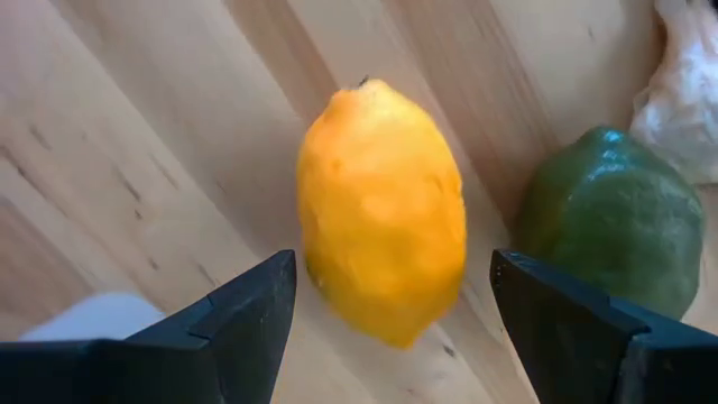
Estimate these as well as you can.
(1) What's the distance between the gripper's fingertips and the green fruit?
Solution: 2.5 inches
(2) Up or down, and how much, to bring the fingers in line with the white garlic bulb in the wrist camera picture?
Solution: up: 1.5 inches
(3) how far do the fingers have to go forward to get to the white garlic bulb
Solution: 1.0 inches
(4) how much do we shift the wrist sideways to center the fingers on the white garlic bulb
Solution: right: 3.6 inches
